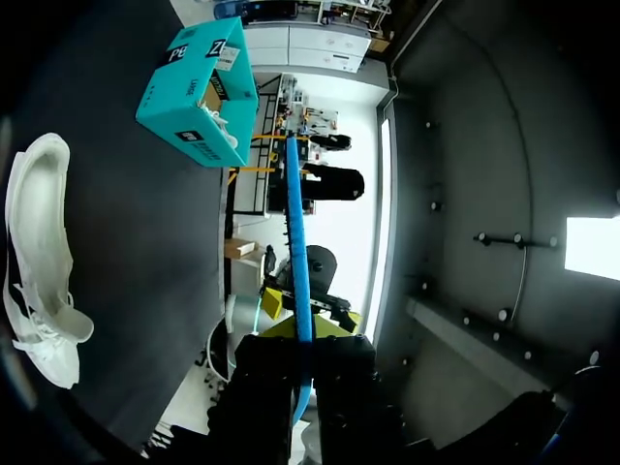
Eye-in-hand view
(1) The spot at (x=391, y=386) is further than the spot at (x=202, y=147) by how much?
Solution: 2.67m
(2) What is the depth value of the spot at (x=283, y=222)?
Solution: 3.26m
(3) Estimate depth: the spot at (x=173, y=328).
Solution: 0.44m
